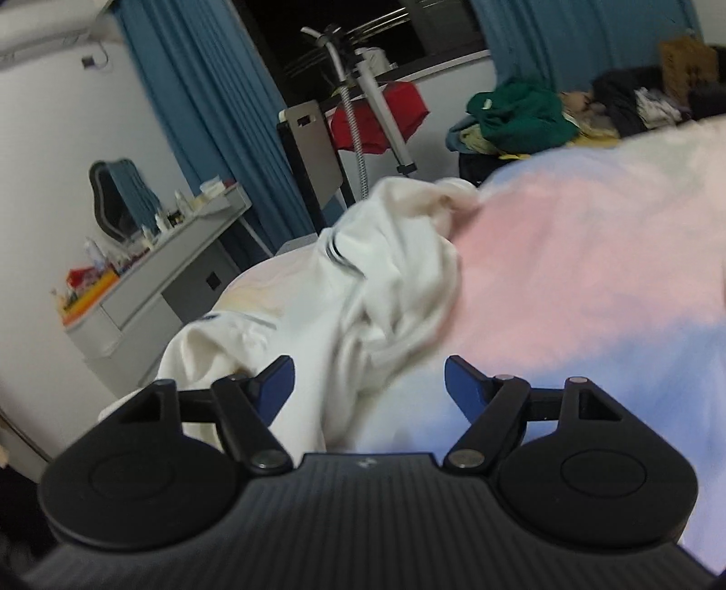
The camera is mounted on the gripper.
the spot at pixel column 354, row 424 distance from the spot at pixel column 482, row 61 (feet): 5.6
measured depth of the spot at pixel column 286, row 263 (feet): 2.2
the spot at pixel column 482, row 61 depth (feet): 4.3
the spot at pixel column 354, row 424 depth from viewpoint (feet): 1.0
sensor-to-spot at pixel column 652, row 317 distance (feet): 0.8
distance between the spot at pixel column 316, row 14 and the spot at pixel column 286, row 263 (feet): 5.8
